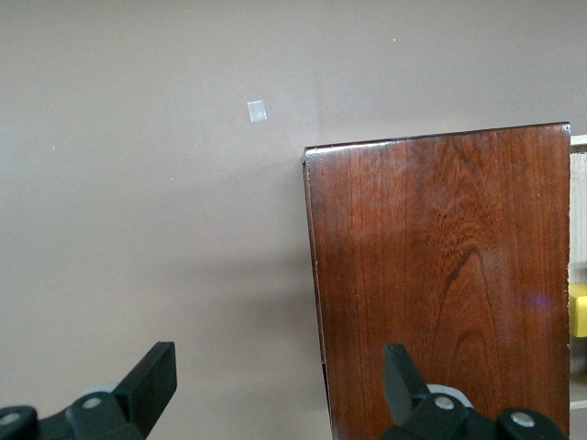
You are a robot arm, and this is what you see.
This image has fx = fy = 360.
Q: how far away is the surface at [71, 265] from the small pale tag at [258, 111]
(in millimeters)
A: 380
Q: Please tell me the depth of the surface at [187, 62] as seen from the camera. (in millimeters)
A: 519
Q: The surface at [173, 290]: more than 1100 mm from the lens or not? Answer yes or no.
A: no
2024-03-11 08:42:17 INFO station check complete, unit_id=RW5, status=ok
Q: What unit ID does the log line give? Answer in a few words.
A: The unit ID is RW5.
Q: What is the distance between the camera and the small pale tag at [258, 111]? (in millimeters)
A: 530
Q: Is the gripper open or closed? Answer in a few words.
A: It is open.
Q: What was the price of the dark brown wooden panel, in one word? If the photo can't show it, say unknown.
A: Unknown
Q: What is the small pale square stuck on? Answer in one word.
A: Wall
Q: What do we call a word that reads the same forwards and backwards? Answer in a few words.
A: It's called a palindrome.
